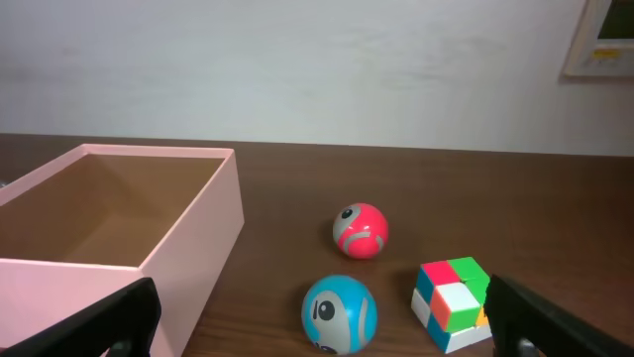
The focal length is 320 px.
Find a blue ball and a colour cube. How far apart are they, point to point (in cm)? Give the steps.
Blue ball: pixel (340, 305), depth ≈ 23.4 cm
Colour cube: pixel (452, 283), depth ≈ 25.9 cm
Offset across the image ≈ 9.3 cm
Depth offset = 25.9 − 23.4 = 2.5 cm
Distance = √(offset across the image² + depth offset²) = √(9.3² + 2.5²) = 9.6 cm
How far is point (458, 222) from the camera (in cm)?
41.2
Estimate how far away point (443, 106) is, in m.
0.584
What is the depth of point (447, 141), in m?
0.615
